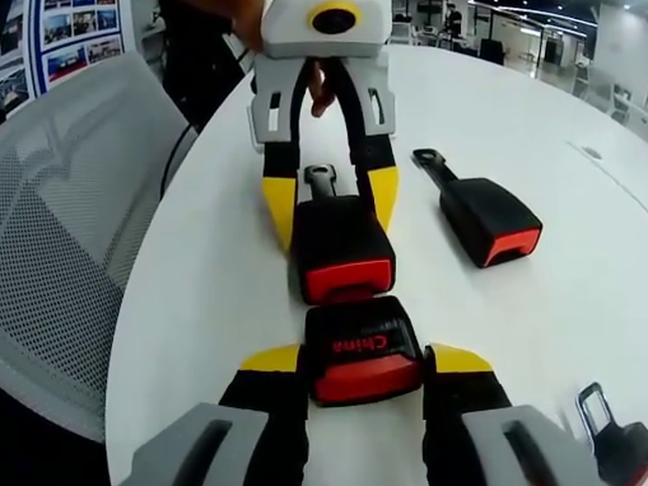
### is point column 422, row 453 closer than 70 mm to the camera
no

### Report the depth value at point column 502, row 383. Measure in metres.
0.105 m

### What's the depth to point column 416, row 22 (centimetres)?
372.0 cm

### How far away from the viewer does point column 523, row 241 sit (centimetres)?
14.2 cm

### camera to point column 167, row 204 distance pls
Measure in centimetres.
26.0 cm

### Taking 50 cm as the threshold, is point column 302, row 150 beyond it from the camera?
no

